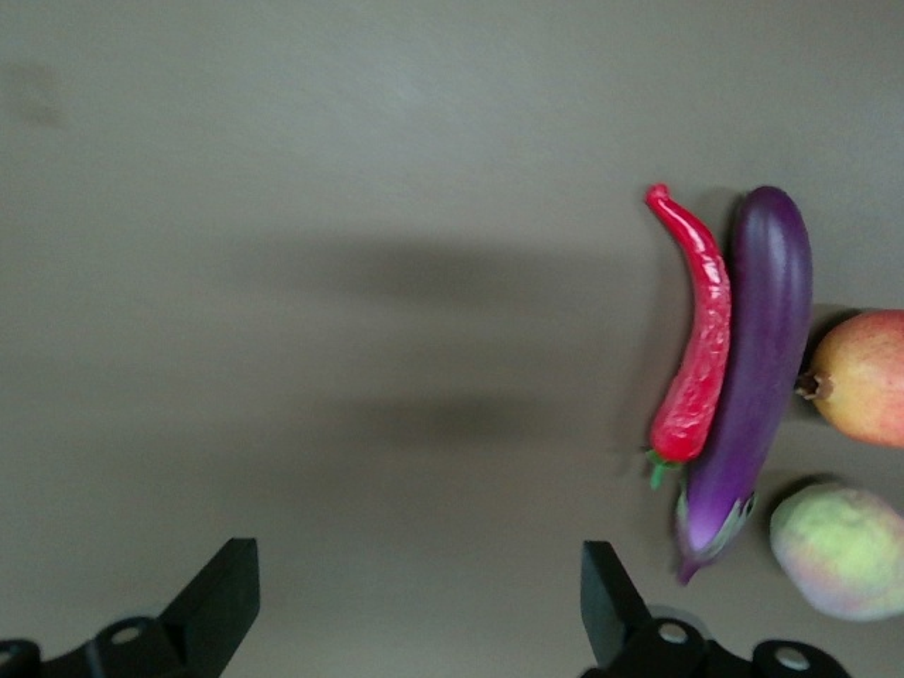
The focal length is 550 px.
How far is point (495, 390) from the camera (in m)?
0.328
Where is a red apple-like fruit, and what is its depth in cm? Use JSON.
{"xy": [863, 379], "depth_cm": 28.8}
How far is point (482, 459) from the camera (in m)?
0.340
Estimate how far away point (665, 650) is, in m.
0.099
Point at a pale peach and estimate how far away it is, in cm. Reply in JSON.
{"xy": [845, 550], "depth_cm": 30.5}
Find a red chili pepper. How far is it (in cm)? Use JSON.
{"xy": [695, 346], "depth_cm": 30.8}
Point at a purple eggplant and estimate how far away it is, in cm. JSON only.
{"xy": [749, 382], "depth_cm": 30.1}
